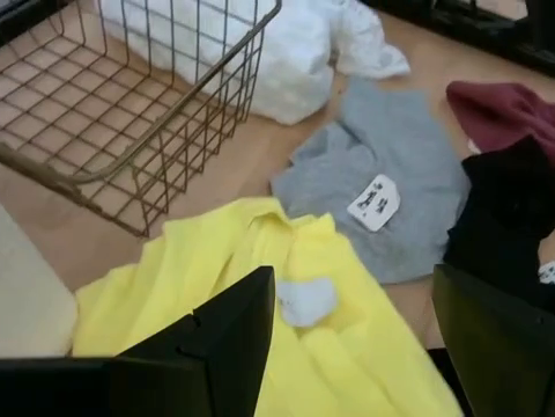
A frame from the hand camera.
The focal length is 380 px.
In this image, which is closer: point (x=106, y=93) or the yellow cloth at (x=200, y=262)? The yellow cloth at (x=200, y=262) is the nearer one.
